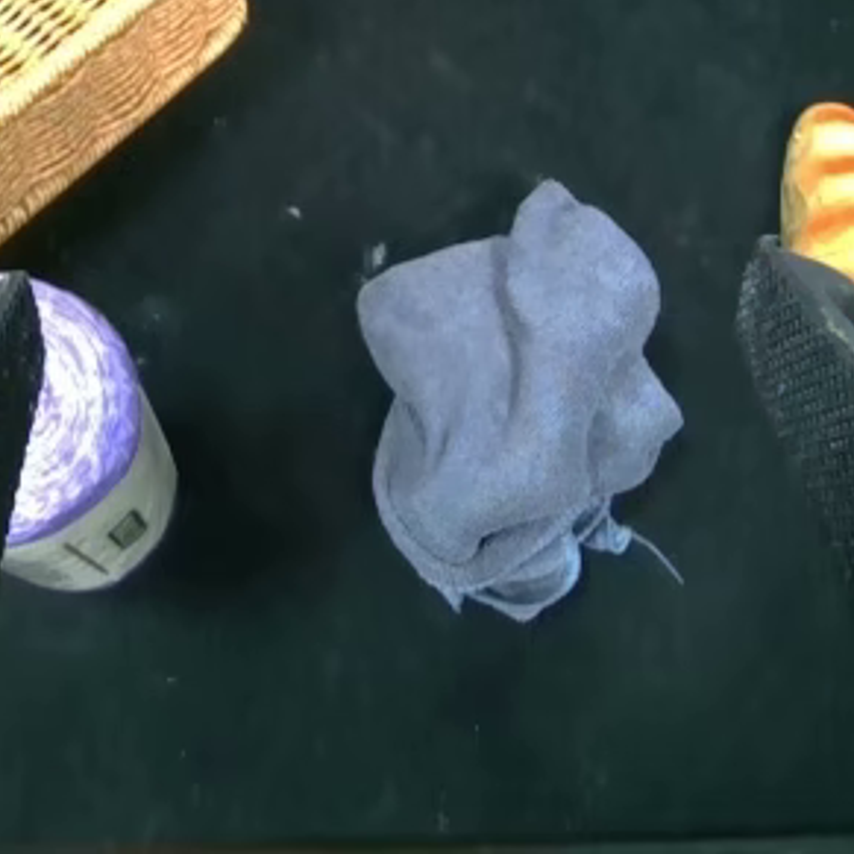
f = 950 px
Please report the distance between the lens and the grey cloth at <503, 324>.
Approximately 29 cm.

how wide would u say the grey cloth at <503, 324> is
The grey cloth at <503, 324>: about 9 cm.

